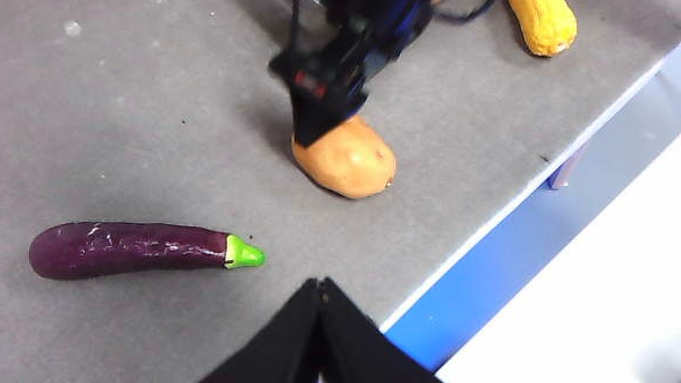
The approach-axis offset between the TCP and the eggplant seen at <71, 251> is 9 inches.
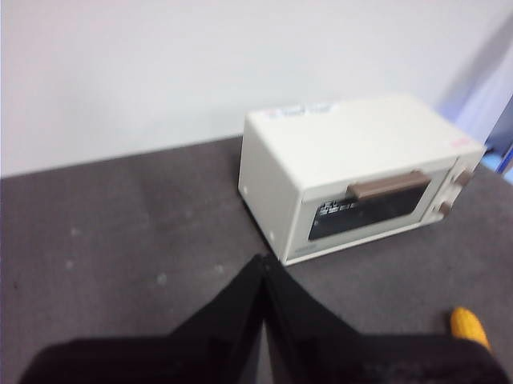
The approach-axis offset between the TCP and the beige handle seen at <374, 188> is 15 inches.
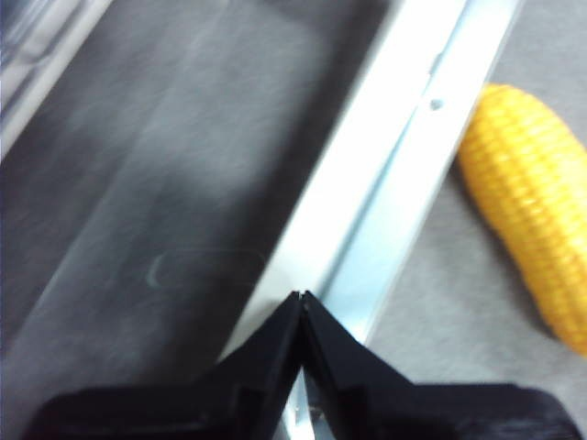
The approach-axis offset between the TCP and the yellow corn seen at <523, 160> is 2 inches.
